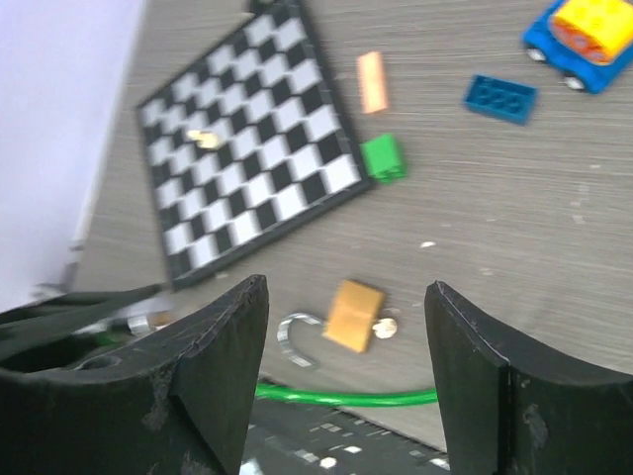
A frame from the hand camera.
Of point column 158, row 168 and point column 35, row 424, nearest the camera position is point column 35, row 424.
The photo places point column 33, row 319 at a depth of 25 centimeters.
Depth-wise, of point column 377, row 135 and point column 214, row 277, the nearer is point column 377, row 135.
The estimated distance from point column 35, row 424 to point column 158, row 168 is 64 centimeters.
